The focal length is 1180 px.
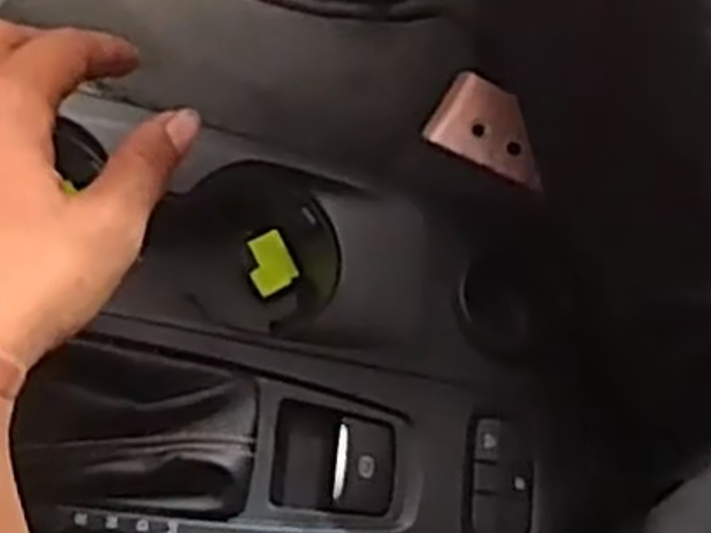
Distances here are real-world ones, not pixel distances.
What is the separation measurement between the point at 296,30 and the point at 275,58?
34mm

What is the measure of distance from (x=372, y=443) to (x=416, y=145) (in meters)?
0.333

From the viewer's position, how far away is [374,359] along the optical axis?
58.0cm

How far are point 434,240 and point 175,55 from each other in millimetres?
314

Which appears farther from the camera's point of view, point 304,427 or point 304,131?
point 304,131

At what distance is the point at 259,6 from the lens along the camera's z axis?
2.940 feet

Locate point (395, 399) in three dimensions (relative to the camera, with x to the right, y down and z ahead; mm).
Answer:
(19, 64, 568)

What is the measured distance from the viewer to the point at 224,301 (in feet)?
2.085

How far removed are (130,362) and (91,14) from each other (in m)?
0.394

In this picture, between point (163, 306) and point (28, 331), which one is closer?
point (28, 331)

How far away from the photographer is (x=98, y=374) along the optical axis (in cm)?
51.6

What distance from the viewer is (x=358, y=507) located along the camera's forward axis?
1.795 feet

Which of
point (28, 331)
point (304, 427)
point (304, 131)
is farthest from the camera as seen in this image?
point (304, 131)

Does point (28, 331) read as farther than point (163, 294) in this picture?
No

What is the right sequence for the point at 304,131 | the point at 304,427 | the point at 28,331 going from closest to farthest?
1. the point at 28,331
2. the point at 304,427
3. the point at 304,131

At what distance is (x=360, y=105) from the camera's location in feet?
2.813

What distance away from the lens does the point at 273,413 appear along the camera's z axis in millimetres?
547

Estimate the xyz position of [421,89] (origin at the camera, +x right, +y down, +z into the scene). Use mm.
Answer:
(48, -129, 874)

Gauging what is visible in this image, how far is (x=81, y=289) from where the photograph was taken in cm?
35.2

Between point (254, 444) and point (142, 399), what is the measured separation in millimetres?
56

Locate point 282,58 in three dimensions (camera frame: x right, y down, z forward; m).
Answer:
(-0.054, -0.151, 0.872)

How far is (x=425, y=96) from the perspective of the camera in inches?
34.22

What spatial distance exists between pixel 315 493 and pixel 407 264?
0.130m
